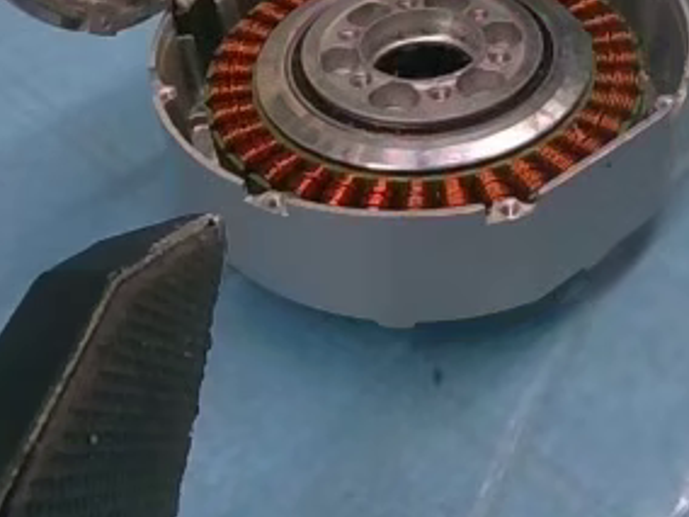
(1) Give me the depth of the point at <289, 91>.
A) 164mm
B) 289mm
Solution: A) 164mm
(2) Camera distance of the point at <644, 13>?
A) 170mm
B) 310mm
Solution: A) 170mm
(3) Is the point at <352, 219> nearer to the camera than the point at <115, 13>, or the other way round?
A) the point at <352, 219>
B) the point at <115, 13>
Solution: A) the point at <352, 219>
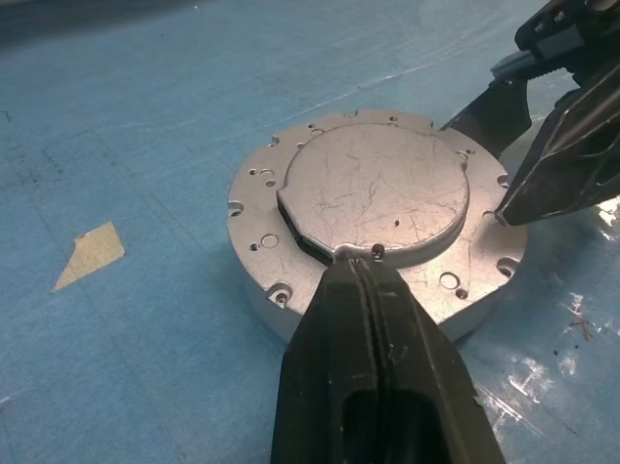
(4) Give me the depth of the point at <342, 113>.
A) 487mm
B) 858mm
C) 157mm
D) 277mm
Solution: C) 157mm
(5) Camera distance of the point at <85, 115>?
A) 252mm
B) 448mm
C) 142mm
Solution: A) 252mm
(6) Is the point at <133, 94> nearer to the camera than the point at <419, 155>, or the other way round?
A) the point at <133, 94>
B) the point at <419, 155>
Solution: B) the point at <419, 155>
